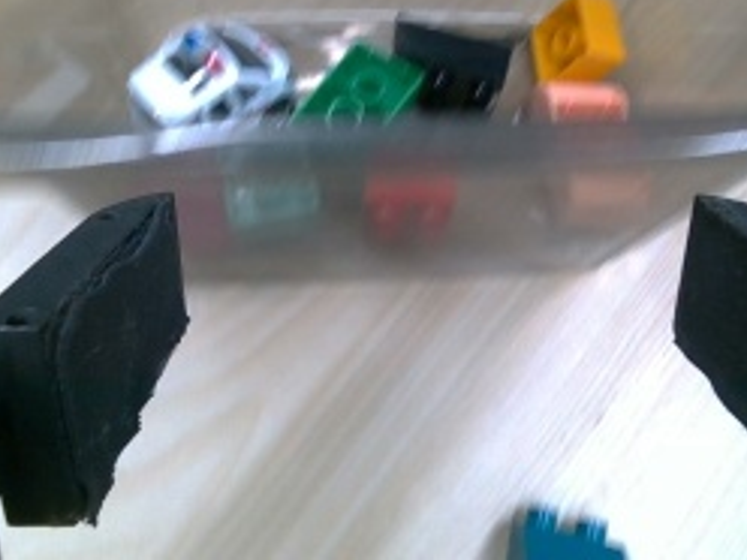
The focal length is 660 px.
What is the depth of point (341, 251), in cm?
22.3
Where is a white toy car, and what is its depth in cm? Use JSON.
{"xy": [203, 73], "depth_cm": 23.8}
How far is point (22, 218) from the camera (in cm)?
25.5
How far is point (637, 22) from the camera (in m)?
0.309
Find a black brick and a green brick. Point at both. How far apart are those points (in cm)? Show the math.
Black brick: pixel (462, 61), depth ~ 25.5 cm
Green brick: pixel (375, 88), depth ~ 25.7 cm
Gap in the image plane ~ 3.6 cm
Depth gap = 25.7 - 25.5 = 0.2 cm
Distance = sqrt(gap in the image plane**2 + depth gap**2) = sqrt(3.6**2 + 0.2**2) = 3.6 cm
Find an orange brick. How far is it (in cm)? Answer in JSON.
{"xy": [576, 31], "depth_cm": 26.9}
